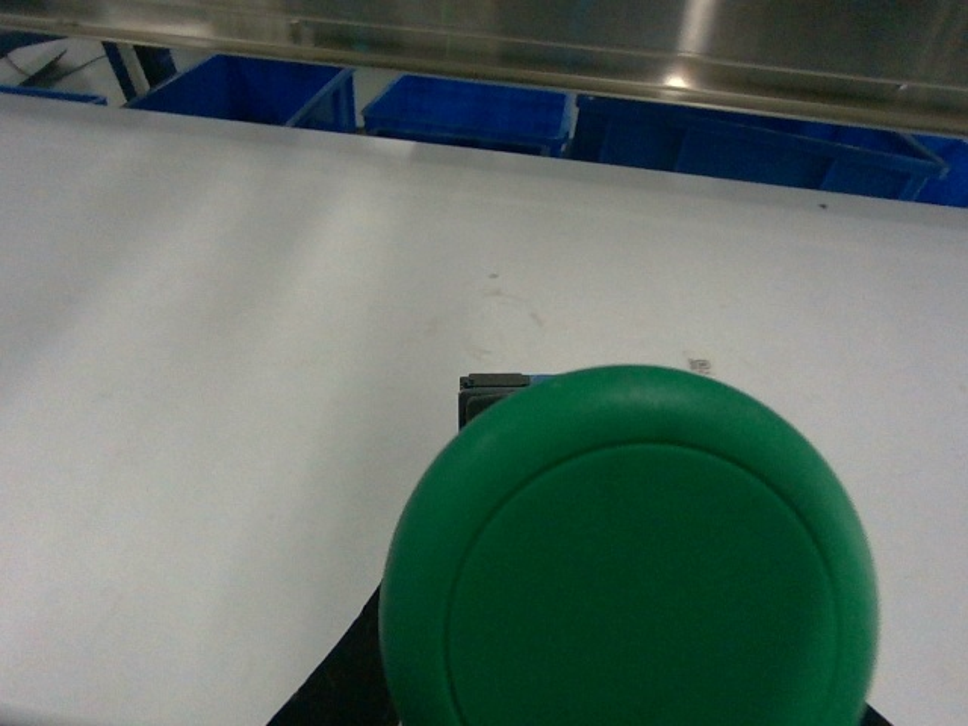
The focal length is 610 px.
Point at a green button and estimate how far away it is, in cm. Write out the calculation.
Position in the image: (626, 554)
Edges: (390, 545), (868, 545)
Size in the image = 868 - 390 = 478 px
Actual size: about 5.5 cm
Distance from the camera = focal length * actual size / size in the image = 610 * 5.5 / 478 = 7.0 cm
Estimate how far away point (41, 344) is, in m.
0.388
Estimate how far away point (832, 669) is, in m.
0.065
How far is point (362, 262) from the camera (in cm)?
45.5
